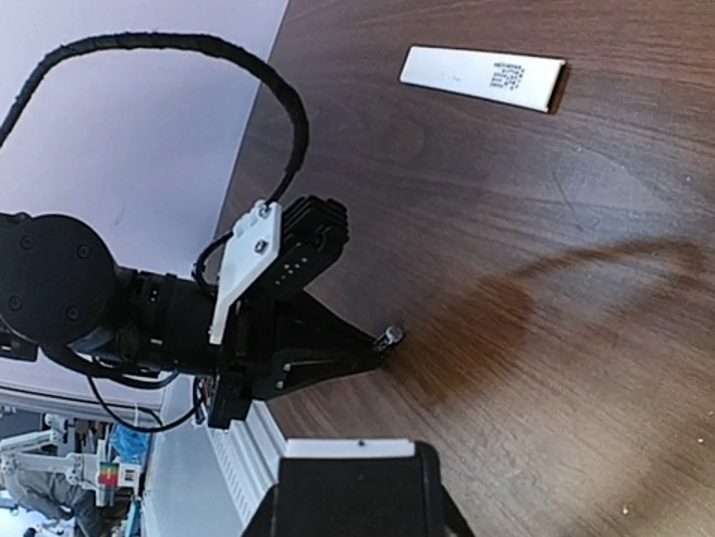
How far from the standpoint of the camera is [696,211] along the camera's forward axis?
0.17 m

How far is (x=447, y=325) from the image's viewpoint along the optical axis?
0.28 m

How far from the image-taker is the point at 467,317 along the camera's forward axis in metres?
0.27

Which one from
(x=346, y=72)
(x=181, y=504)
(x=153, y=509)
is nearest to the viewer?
(x=346, y=72)

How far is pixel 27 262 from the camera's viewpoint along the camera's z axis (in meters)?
0.19

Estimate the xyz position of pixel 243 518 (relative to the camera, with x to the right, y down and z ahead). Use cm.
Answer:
(-11.4, 25.6, 46.7)

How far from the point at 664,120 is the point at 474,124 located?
0.406 ft

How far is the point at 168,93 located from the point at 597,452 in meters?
0.69

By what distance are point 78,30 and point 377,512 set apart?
29.52 inches

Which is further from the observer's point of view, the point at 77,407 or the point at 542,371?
the point at 77,407

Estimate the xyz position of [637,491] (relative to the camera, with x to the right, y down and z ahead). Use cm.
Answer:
(11.0, 8.9, 16.6)

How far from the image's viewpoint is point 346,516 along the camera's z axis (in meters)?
0.07

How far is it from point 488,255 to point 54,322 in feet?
0.70

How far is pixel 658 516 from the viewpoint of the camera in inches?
6.10

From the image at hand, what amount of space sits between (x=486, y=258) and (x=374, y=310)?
0.10m

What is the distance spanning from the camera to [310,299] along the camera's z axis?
30.5cm

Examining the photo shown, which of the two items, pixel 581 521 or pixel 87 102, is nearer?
pixel 581 521

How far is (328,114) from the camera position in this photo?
46.2 cm

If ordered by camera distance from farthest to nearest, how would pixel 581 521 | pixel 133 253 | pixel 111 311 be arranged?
1. pixel 133 253
2. pixel 111 311
3. pixel 581 521

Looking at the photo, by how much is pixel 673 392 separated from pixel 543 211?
0.11 metres

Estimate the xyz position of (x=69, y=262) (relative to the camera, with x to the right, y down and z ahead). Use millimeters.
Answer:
(-123, -1, 194)

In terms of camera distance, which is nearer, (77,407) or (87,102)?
(87,102)

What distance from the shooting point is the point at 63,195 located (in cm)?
66.0
